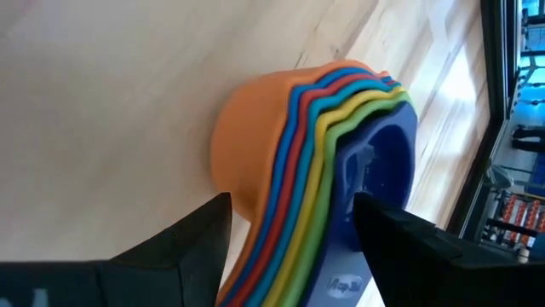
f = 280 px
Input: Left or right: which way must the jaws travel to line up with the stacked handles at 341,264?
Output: Right.
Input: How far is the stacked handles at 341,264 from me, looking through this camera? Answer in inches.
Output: About 3.9 in.
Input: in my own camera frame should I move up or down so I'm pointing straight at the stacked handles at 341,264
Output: Down.
